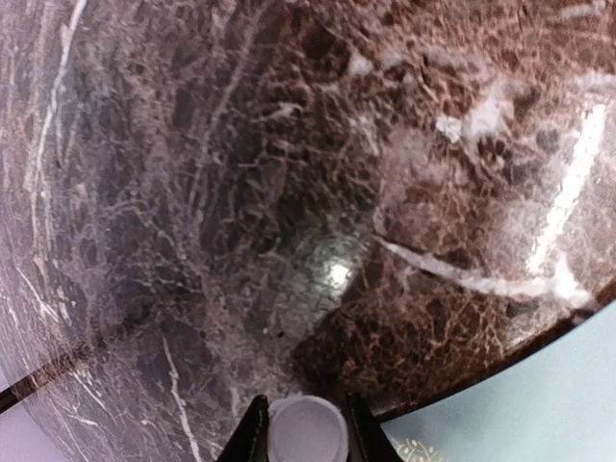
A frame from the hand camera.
Q: Give me the depth of point (401, 179).
a: 120 mm b: 43 mm c: 25 mm d: 71 mm
A: d
Q: I want to know how far point (141, 299) is from the camera.
a: 833 mm b: 231 mm c: 122 mm d: 439 mm
A: c
Q: Distance from point (401, 179) to point (245, 338)?
a: 151 mm b: 70 mm c: 223 mm d: 103 mm
A: b
Q: Which of these two is further from the camera: point (115, 405), point (299, 335)?
a: point (299, 335) b: point (115, 405)
A: b
